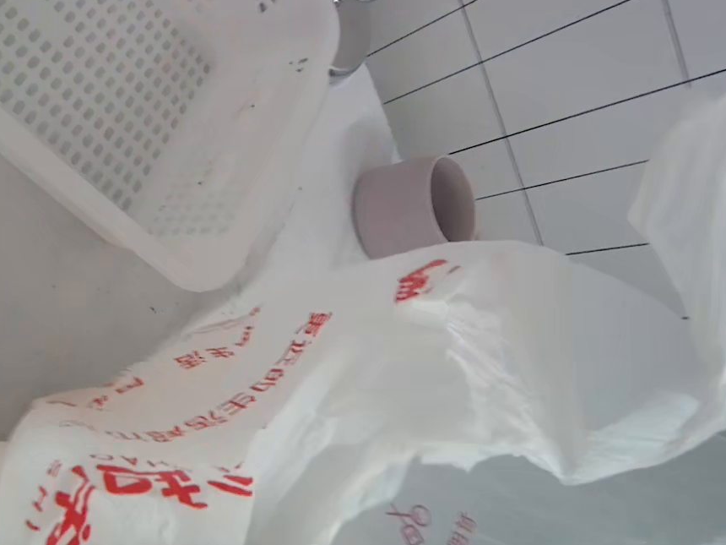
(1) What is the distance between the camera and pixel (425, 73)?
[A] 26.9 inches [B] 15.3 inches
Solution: A
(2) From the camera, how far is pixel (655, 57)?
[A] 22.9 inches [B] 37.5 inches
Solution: A
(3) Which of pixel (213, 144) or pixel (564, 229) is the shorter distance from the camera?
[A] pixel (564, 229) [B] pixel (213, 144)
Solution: B
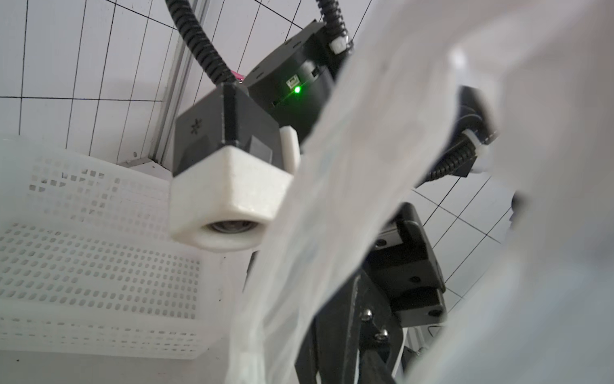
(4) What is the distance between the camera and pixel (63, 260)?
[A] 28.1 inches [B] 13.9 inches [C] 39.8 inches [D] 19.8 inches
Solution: B
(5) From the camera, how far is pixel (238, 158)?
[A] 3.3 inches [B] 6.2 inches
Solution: A
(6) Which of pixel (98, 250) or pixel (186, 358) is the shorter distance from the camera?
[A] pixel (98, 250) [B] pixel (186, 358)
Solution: B
